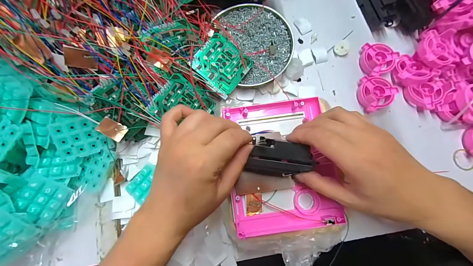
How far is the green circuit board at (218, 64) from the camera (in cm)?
29.4
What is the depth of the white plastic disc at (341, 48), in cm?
32.6
